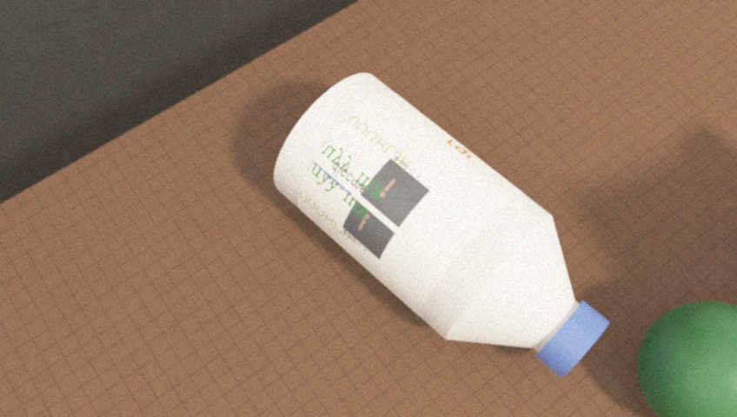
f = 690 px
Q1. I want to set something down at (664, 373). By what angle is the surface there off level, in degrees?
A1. 63

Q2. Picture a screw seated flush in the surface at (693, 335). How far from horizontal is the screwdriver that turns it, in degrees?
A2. 54

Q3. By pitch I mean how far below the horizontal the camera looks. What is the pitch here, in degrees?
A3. 65

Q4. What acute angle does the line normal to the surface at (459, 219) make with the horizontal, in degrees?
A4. 82

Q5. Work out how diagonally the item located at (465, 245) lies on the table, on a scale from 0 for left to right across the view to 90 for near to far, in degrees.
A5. 43

